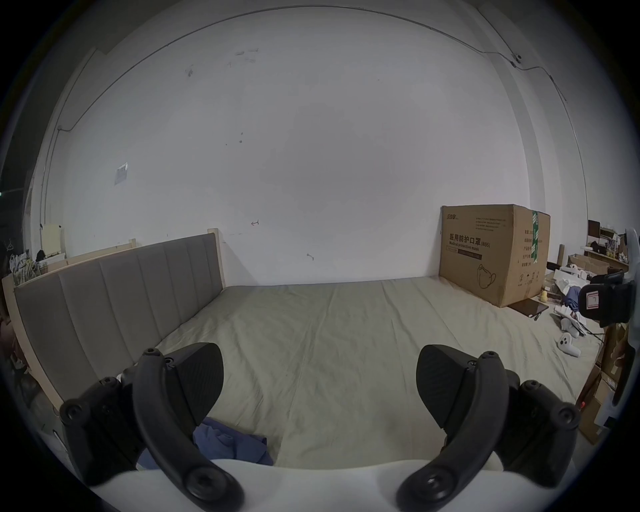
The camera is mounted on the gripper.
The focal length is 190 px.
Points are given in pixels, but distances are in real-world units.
Between point (451, 214) and point (286, 108), how far is it?
1.276 m
In the actual world, point (429, 204) is how far from point (212, 308)?
1.444 m
Say the depth of point (338, 90).
0.942 m
Find the distance between point (283, 106) and the camera.
0.960 m
Between point (212, 308) and point (432, 271), which is further from where the shot was taken?
point (432, 271)
how far away is point (451, 214) from the camera in this shot
1.034 m
how far apart point (432, 271) and point (338, 90)
1.428 m
